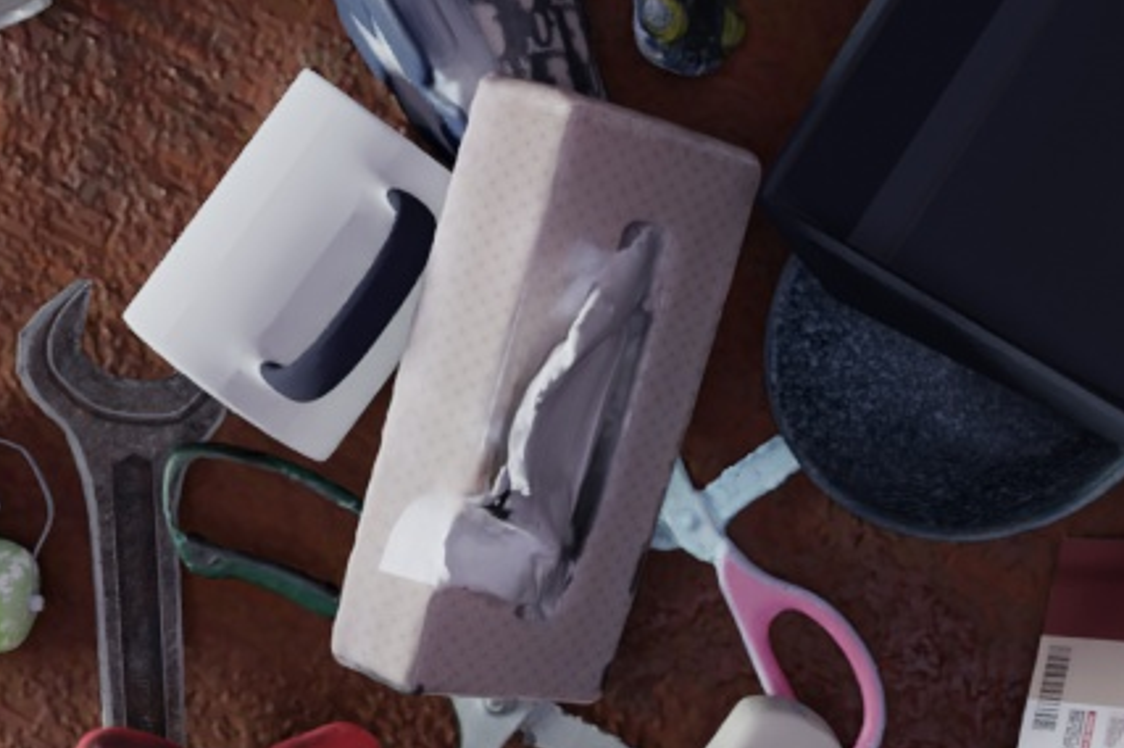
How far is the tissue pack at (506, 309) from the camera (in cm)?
71.3
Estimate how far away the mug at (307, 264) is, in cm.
74.7
